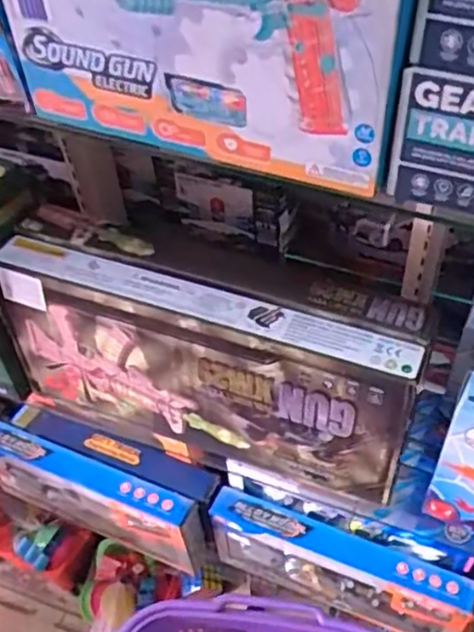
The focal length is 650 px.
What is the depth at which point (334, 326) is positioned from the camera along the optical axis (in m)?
0.60

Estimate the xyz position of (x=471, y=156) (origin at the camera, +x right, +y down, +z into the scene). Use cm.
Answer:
(13.3, -9.0, 36.7)

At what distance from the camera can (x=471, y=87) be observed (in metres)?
0.34

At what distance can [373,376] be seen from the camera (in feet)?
1.84

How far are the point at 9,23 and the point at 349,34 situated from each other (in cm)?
22.2

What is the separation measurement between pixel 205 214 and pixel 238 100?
1.840 ft

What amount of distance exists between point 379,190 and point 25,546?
1182 mm

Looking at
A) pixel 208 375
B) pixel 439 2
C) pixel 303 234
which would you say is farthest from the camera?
pixel 303 234

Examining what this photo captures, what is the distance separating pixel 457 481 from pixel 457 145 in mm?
363

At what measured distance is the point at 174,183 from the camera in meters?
0.96

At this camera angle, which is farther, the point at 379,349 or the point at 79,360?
the point at 79,360

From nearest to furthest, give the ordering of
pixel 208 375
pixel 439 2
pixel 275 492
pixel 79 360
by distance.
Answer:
pixel 439 2, pixel 208 375, pixel 79 360, pixel 275 492

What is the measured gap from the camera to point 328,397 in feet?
1.96

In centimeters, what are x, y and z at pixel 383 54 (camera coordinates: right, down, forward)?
(7.8, -13.6, 34.9)

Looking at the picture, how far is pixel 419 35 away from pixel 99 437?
738 millimetres

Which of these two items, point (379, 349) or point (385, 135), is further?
point (379, 349)

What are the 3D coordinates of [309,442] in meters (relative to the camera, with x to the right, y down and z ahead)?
(0.074, 0.129, 0.651)

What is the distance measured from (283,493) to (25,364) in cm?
36.1

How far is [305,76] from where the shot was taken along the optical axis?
373mm

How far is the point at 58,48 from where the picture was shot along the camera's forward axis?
0.43 m

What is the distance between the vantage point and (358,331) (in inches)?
23.24

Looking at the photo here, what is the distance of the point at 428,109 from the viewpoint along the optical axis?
1.183 feet
